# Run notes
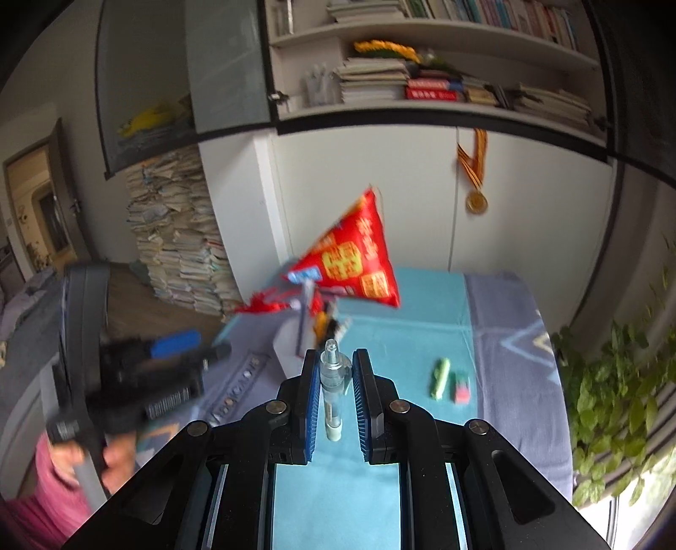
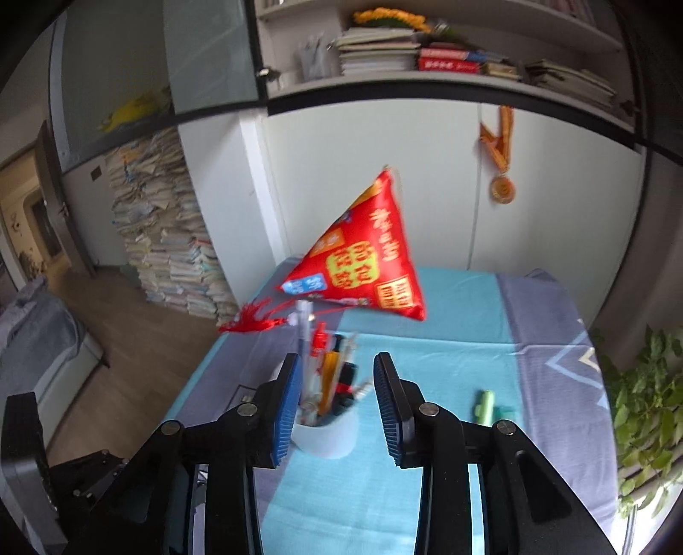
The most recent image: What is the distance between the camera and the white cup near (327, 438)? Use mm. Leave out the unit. 189
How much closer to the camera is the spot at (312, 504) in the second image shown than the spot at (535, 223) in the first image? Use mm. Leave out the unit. 369
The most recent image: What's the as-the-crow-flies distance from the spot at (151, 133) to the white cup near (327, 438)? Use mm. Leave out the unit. 499
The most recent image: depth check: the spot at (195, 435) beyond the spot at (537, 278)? No.
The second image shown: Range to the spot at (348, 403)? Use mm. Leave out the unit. 158
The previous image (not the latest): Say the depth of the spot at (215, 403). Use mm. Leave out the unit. 320
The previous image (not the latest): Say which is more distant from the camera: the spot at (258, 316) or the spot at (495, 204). spot at (495, 204)
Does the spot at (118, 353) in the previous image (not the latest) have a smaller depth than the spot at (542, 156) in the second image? Yes.
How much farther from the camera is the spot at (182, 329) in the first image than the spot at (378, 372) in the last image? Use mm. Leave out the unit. 1140
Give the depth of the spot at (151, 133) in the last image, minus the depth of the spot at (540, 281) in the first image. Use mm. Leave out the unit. -346
